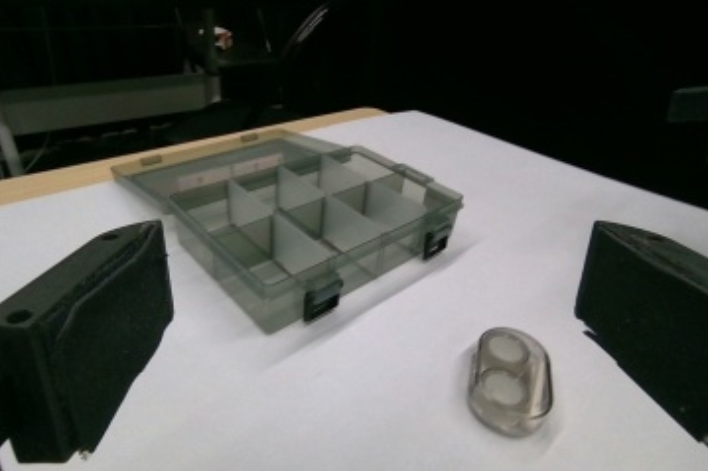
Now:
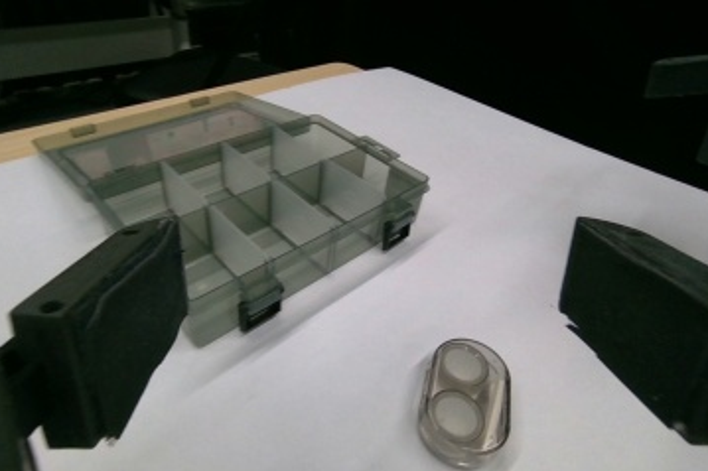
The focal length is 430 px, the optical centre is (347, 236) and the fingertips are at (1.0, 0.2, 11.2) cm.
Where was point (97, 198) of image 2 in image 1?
[181, 210]
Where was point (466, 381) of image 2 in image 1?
[510, 361]
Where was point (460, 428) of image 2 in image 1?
[508, 398]
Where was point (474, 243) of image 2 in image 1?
[506, 255]
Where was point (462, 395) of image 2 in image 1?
[507, 372]
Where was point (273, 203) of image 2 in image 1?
[325, 217]
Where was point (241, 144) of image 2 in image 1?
[294, 169]
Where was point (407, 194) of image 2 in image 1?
[444, 209]
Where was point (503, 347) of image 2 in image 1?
[541, 337]
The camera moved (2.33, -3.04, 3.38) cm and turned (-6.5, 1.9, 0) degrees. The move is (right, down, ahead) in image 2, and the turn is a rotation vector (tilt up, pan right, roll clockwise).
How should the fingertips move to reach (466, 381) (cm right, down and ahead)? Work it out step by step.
In image 1: (510, 361)
Lens distortion: small
Without the rotation = (510, 361) rotated by (6.5, -1.9, 0) degrees = (490, 308)
Disparity in y = 308 - 381 = -73 px
Pixels from centre = 308 - 236 = 72 px
Depth = (focal length · move down - pixels from centre · move ahead) / disparity = (430 · (-3.04) - 72 · 3.38) / (-73) = (-1307.2 - 243.36) / (-73) = -1550.56 / (-73) = 21.2 cm
Right of the camera = (x - centre x) · depth / focal length = (466 - 347) · 21.2 / 430 = 5.9 cm
Down from the camera = (y - centre y) · depth / focal length = (381 - 236) · 21.2 / 430 = 7.1 cm
From the fingertips = (right, down, depth) - fingertips = (5.9, 7.1, 21.2) - (1.0, 0.2, 11.2) = (4.9, 6.9, 10.0) cm
Is that point where the fingertips would close? no
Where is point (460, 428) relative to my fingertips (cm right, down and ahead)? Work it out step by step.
In image 1: (508, 398)
Lens distortion: small
Without the rotation = (508, 398) rotated by (6.5, -1.9, 0) degrees = (487, 343)
Disparity in y = 343 - 428 = -85 px
Pixels from centre = 343 - 236 = 107 px
Depth = (focal length · move down - pixels from centre · move ahead) / disparity = (430 · (-3.04) - 107 · 3.38) / (-85) = (-1307.2 - 361.66) / (-85) = -1668.86 / (-85) = 19.6 cm
Right of the camera = (x - centre x) · depth / focal length = (460 - 347) · 19.6 / 430 = 5.2 cm
Down from the camera = (y - centre y) · depth / focal length = (428 - 236) · 19.6 / 430 = 8.8 cm
From the fingertips = (right, down, depth) - fingertips = (5.2, 8.8, 19.6) - (1.0, 0.2, 11.2) = (4.2, 8.6, 8.4) cm
Is that point where the fingertips would close? no
